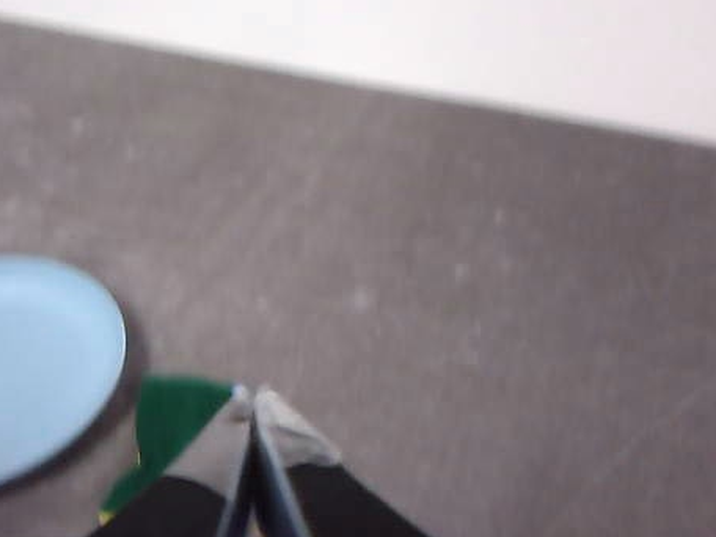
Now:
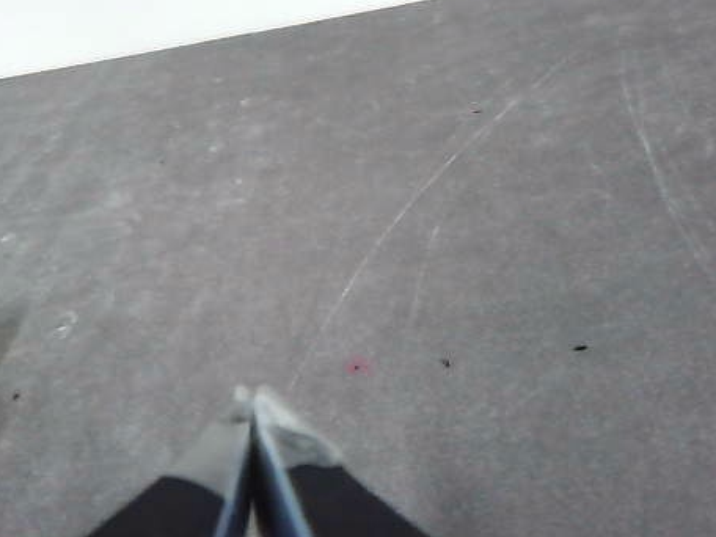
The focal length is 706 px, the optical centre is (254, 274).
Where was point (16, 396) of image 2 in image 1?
hidden
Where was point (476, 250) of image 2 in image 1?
[686, 536]
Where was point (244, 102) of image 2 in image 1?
[498, 216]
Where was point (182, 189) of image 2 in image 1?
[425, 314]
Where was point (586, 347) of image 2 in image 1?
out of view
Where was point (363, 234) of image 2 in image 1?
[585, 462]
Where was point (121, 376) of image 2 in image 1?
hidden
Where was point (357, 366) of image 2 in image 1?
out of view
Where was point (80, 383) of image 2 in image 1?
hidden
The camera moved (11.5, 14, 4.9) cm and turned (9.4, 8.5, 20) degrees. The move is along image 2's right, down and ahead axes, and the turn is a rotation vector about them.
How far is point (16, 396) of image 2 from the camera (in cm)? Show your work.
Match in image 1: hidden, so can't triangulate
Estimated depth: about 33.5 cm
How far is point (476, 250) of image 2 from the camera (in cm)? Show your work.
Match in image 1: (686, 536)
Lens distortion: small
Without the rotation = (686, 536) rotated by (-9.4, -8.5, -20) degrees = (653, 499)
Disparity in y = 499 - 250 = 249 px
Pixels from centre = 499 - 274 = 225 px
Depth = (focal length * move down - pixels from centre * move ahead) / disparity = (706 * 14 - 225 * 4.9) / 249 = (9884 - 1102.5) / 249 = 8781.5 / 249 = 35.3 cm
